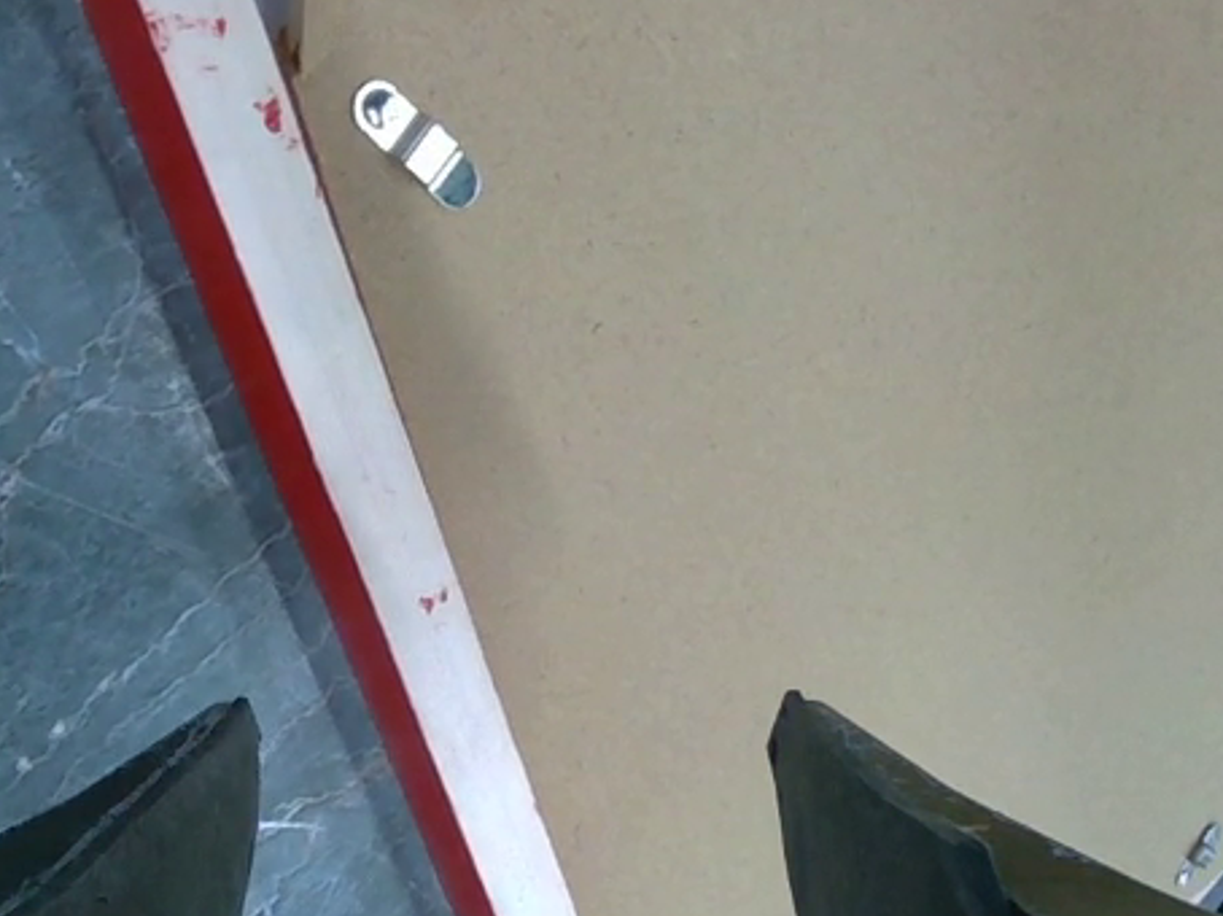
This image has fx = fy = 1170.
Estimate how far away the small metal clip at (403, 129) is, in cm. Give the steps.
Real span ≈ 2.3 cm
Endpoints: (358, 88), (476, 195)
Span in the image = √((476 - 358)² + (195 - 88)²) = 159 px
Distance from the camera = focal length × real span / span in the image = 1170 × 2.3 / 159 = 16.9 cm
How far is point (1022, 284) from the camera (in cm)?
25.0
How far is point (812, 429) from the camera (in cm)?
23.2
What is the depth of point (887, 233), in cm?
22.6
